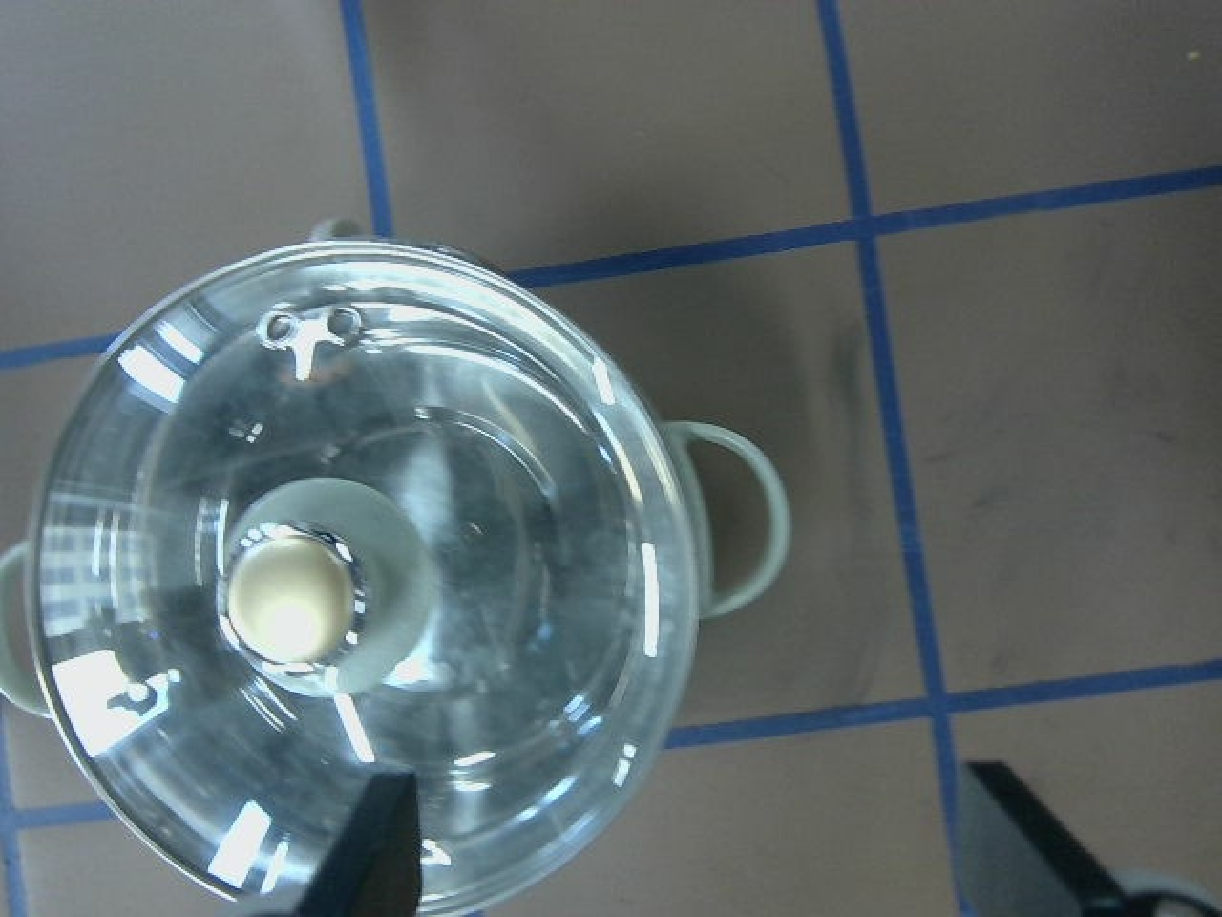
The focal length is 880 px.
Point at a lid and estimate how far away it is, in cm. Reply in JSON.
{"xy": [358, 434], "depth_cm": 35.0}
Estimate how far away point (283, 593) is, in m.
0.267
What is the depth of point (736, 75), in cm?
45.1
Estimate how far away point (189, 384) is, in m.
0.343
